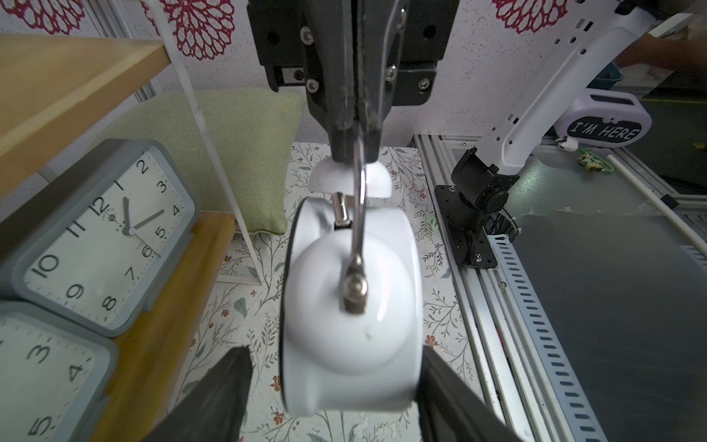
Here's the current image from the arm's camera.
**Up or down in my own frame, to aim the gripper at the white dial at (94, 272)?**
down

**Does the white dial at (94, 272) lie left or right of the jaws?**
left

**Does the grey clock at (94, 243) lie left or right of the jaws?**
left

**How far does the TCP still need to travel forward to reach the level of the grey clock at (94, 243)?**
9.2 centimetres

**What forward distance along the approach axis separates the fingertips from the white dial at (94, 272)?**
8.2 centimetres

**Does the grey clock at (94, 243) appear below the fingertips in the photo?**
no

